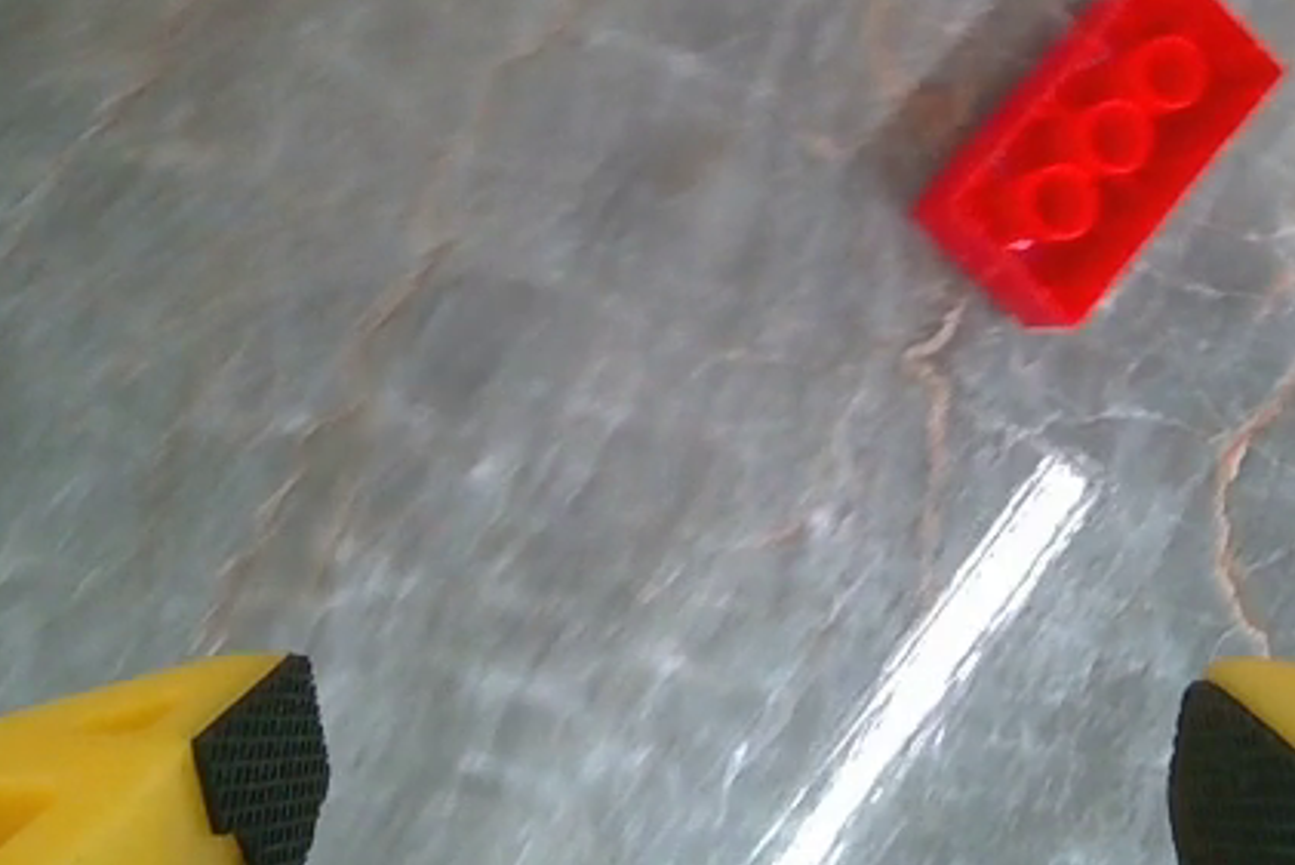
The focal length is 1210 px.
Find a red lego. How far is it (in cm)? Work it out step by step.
Position in the image: (1050, 198)
Endpoints: (979, 282), (1225, 6)
Span in pixels = √((1225 - 979)² + (282 - 6)²) = 370 px
Physical span ≈ 6.5 cm
Distance = focal length · physical span / span in pixels = 1210 · 6.5 / 370 = 21.3 cm
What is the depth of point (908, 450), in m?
0.22
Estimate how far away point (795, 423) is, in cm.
21.6
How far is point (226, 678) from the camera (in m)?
0.08
